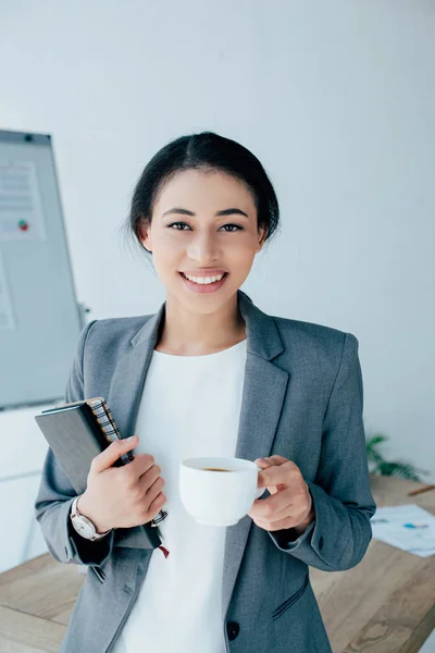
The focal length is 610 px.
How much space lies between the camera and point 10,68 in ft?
10.6

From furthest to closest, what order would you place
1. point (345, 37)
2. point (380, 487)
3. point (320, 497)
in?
1. point (345, 37)
2. point (380, 487)
3. point (320, 497)

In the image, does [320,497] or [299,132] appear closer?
[320,497]

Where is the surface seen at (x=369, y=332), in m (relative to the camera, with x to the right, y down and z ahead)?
(0.83, 0.03, 3.34)

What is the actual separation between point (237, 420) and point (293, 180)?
8.45ft

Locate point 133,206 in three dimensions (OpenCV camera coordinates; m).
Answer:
(-0.14, -0.20, 1.01)

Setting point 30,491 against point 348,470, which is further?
point 30,491

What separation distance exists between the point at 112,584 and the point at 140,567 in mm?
54

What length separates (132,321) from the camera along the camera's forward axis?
1.07 meters

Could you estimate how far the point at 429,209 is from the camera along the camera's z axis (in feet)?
10.5

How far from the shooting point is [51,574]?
172cm

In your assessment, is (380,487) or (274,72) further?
(274,72)

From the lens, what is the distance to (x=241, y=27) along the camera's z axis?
3.19 m

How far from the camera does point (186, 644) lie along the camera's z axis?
0.86 m

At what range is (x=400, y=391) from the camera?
11.0 ft

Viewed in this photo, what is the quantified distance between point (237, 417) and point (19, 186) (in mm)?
1645

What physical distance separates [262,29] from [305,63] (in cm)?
28

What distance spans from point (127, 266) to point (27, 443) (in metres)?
1.13

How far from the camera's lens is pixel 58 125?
10.8ft

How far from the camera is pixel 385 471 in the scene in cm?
323

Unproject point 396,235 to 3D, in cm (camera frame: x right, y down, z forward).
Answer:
(95, -48, 325)

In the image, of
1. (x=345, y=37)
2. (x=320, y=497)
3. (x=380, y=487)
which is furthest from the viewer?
(x=345, y=37)

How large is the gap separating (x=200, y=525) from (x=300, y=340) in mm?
311
